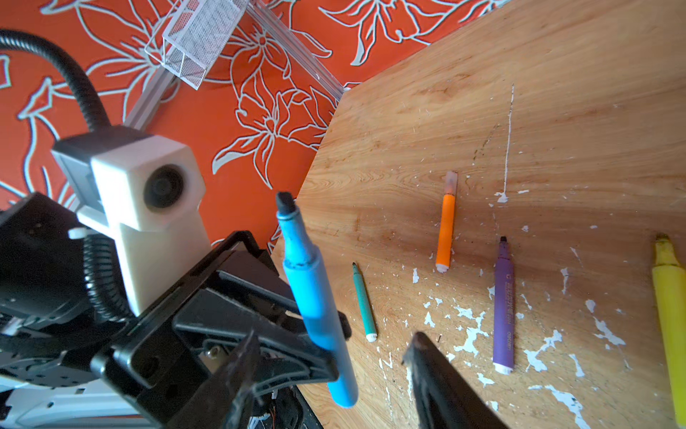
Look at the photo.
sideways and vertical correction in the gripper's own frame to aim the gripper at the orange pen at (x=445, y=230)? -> It's 0.146 metres right and 0.078 metres down in the gripper's frame.
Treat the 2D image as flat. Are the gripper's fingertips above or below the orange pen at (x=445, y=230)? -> The gripper's fingertips appear below the orange pen at (x=445, y=230) in the 2D image.
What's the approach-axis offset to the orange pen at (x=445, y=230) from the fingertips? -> 0.202 metres forward.
